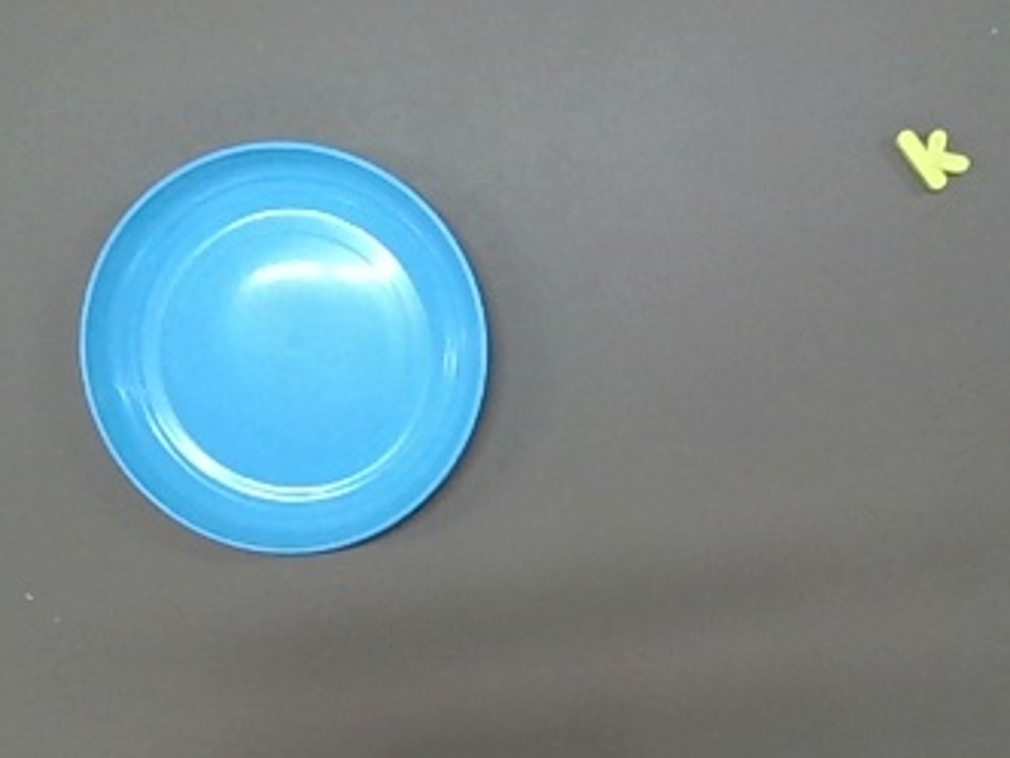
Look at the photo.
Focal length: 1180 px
Question: What's the distance from my viewpoint to the blue plate at (x=287, y=318)?
Answer: 586 millimeters.

Question: With the gripper opened to 80 millimeters, will the blue plate at (x=287, y=318) fit between the fingers? Reply YES or NO.
Answer: NO.

